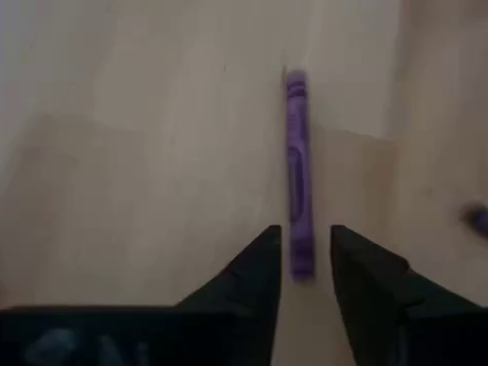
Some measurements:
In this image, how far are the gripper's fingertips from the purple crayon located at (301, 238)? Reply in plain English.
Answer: 0.013 m.
